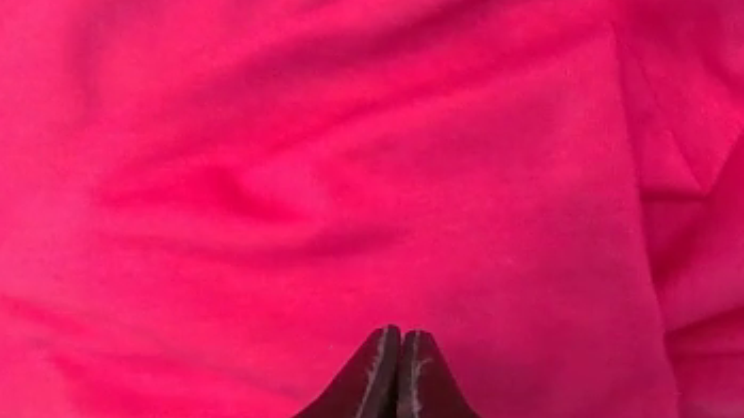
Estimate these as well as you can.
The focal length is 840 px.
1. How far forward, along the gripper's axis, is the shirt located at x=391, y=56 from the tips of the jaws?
About 5.7 centimeters.
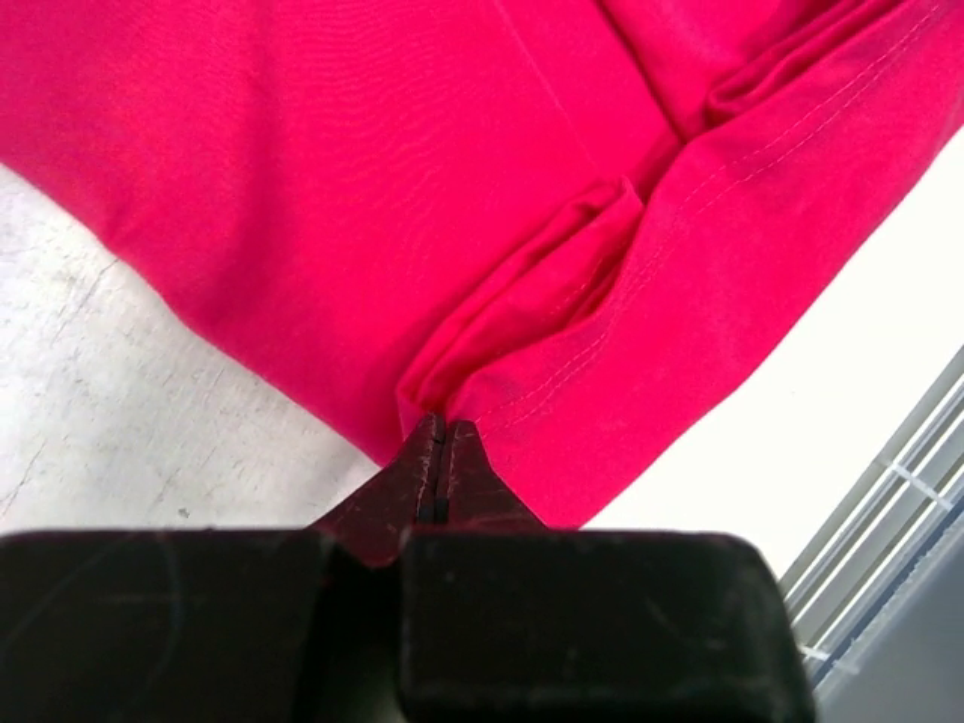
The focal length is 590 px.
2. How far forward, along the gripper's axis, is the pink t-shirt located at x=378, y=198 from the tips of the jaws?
About 4.9 centimeters.
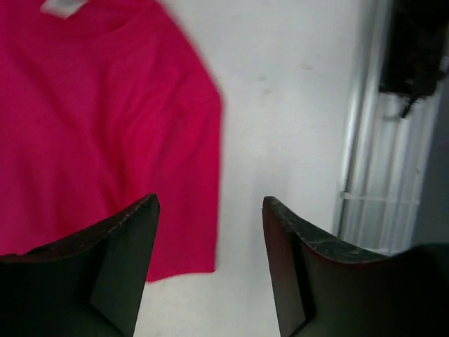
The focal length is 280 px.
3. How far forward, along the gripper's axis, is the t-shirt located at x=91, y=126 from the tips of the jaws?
About 14.2 centimeters.
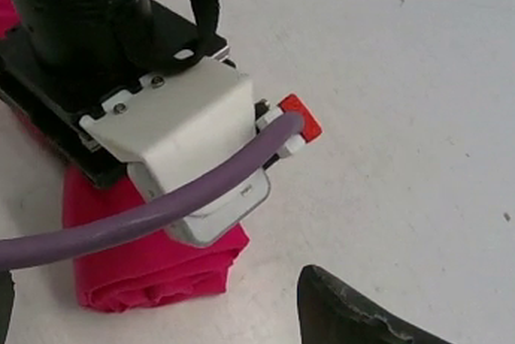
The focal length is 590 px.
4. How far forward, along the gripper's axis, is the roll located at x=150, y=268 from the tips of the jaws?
About 8.6 centimeters.
